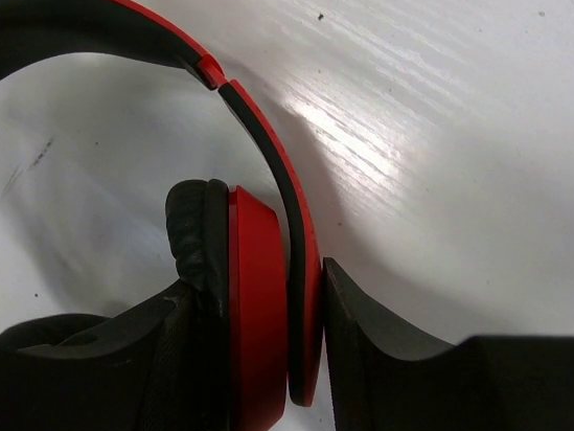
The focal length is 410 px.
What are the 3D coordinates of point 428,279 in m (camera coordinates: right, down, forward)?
(0.056, 0.025, 0.162)

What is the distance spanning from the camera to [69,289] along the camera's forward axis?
0.221m

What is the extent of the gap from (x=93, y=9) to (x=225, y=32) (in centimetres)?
5.7

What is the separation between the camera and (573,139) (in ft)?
0.468

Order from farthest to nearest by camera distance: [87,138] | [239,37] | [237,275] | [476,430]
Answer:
[87,138]
[239,37]
[237,275]
[476,430]

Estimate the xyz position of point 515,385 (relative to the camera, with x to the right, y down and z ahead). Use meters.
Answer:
(0.018, 0.013, 0.031)

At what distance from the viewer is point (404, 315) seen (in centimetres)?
16.5

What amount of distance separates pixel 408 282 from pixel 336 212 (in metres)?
0.040

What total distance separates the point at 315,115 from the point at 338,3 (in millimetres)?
45

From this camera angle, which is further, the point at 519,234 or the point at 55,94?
the point at 55,94

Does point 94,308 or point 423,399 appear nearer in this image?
point 423,399

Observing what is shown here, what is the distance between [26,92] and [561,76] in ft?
0.824

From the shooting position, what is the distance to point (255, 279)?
4.38 inches

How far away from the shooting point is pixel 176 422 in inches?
3.01

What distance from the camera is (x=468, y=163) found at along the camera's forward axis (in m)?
0.154

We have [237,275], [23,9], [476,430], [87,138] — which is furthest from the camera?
[87,138]

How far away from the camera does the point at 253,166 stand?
181mm

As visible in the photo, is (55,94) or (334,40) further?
(55,94)

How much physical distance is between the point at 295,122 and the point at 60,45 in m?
0.098

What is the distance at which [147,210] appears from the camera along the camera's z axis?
7.90 inches

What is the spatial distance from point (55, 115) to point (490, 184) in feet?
0.697

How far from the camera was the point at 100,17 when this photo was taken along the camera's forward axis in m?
0.144

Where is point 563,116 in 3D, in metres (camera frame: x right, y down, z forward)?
(0.097, -0.035, 0.143)
